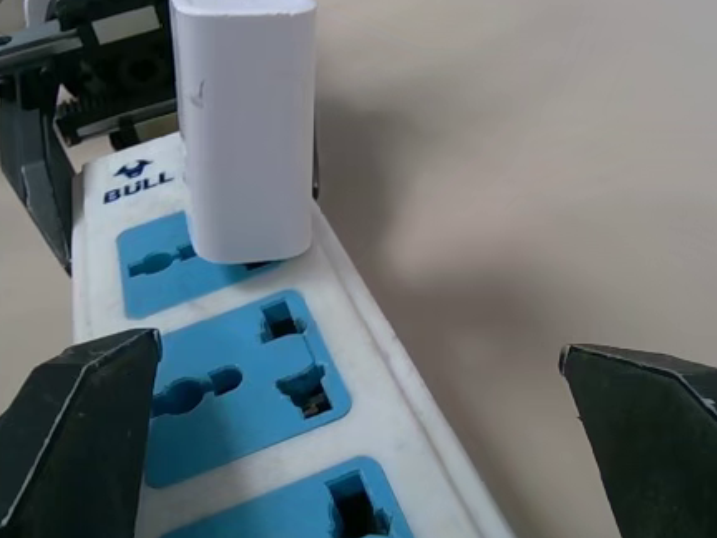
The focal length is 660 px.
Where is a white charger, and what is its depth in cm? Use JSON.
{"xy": [244, 15], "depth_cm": 10.3}
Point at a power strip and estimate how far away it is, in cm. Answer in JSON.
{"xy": [244, 459], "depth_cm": 10.3}
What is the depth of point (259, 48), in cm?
10.6
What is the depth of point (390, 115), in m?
0.235
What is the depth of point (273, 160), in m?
0.117
